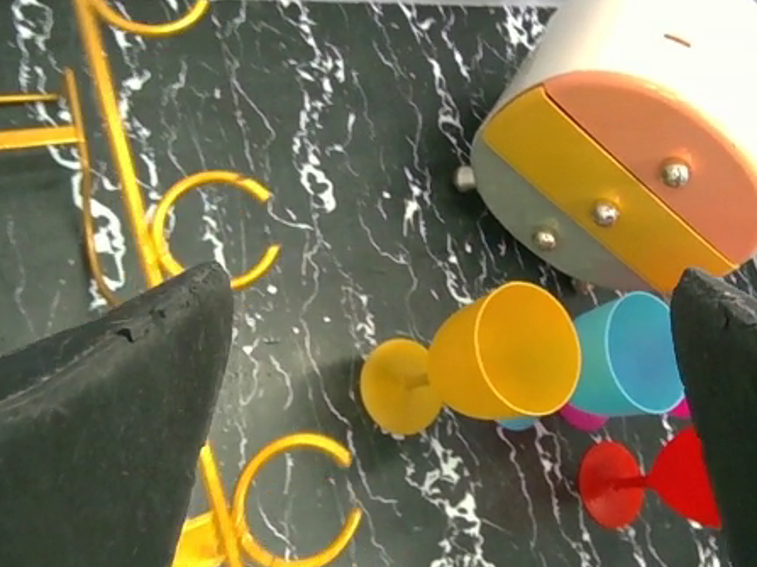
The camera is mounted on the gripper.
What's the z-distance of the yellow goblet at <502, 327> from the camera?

517 millimeters

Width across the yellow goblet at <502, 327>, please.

69 millimeters

